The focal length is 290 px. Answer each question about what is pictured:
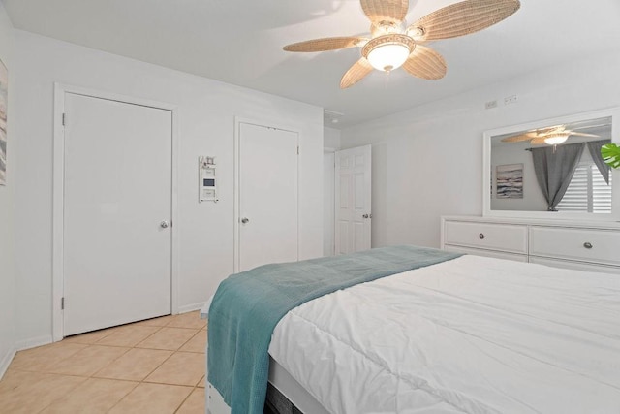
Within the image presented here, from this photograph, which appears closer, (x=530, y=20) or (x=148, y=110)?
(x=530, y=20)

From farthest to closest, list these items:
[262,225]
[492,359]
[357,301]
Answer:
1. [262,225]
2. [357,301]
3. [492,359]

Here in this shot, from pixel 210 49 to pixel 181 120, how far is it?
30.7 inches

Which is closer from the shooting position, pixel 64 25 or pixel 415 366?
pixel 415 366

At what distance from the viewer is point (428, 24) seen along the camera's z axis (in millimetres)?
1605

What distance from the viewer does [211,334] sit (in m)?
1.40

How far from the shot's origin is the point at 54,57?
2.36 meters

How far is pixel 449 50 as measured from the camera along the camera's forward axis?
249 cm

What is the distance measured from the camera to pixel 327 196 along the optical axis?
5234mm

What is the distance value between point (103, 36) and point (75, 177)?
45.2 inches

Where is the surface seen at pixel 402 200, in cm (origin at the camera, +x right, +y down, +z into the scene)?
(131, -10, 417)

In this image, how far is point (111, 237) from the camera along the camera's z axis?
260cm

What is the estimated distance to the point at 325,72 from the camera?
9.53 feet

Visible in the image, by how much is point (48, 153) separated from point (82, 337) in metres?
1.51

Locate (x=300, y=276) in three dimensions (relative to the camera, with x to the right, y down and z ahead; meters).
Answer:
(-0.04, 0.34, 1.42)

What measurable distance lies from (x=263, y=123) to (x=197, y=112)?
750 millimetres

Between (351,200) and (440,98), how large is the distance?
6.41 feet

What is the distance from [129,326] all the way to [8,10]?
2.53 metres

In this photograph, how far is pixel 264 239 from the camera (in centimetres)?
351

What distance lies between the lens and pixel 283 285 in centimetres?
128

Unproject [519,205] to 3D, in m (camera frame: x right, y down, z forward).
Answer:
(2.12, -0.02, 2.98)

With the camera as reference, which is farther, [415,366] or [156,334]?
[156,334]

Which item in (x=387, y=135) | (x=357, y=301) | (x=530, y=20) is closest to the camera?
(x=357, y=301)
